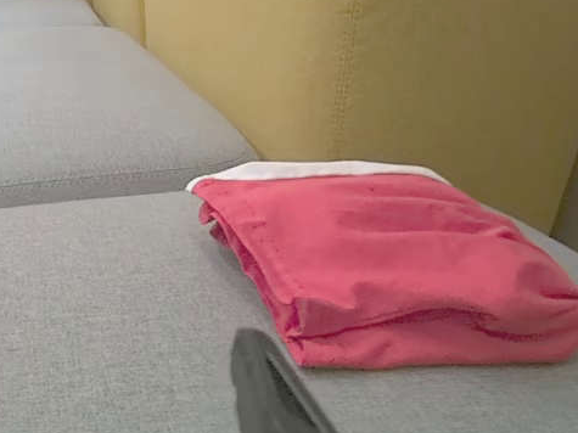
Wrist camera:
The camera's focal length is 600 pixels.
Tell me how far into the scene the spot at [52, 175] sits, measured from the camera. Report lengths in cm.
60.5 centimeters
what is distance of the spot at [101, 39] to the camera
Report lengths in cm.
129.2 centimeters
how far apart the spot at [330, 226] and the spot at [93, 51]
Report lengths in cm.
95.2 centimeters
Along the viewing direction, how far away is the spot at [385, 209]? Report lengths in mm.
339 millimeters
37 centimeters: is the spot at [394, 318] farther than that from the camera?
no
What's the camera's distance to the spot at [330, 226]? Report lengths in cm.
32.0 centimeters
